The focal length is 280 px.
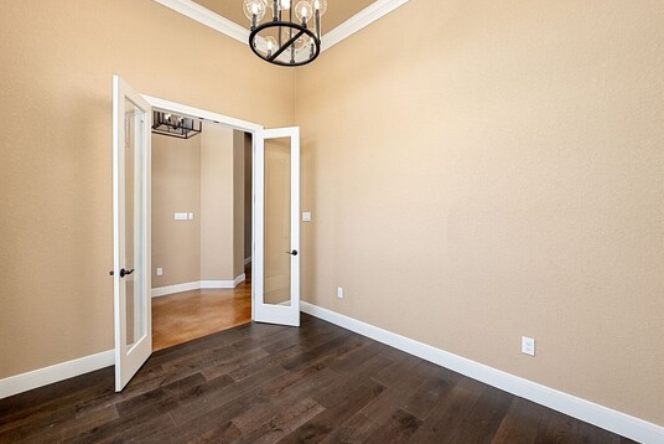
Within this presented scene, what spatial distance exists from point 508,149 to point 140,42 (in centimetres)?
341

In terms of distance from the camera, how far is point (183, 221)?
4.87m

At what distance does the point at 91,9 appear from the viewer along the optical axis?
92.2 inches

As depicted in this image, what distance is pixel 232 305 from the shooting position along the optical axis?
4167mm

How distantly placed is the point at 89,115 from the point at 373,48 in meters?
2.78

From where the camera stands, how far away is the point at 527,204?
2.08 m

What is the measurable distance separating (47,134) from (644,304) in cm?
431

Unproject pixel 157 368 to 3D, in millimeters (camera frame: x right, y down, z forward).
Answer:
(-1524, 1276, 2482)

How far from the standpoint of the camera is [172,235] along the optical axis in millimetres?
4751

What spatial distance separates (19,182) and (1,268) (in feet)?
2.11

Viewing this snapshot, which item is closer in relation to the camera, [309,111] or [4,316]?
[4,316]

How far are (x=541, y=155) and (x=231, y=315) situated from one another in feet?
12.3

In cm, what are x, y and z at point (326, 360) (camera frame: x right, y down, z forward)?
(-6, 128, 266)

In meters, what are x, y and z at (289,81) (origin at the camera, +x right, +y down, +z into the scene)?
(-0.60, -1.96, 3.84)

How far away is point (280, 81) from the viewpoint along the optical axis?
147 inches

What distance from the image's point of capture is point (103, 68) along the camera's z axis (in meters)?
2.42

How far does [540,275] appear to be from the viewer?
6.71 feet

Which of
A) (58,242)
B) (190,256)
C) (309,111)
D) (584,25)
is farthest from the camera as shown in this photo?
(190,256)

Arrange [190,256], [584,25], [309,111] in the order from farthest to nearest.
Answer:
[190,256]
[309,111]
[584,25]

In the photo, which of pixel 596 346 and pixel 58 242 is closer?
pixel 596 346

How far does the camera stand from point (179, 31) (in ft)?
9.37

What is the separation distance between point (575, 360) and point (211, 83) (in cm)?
405

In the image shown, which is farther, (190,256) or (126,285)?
(190,256)
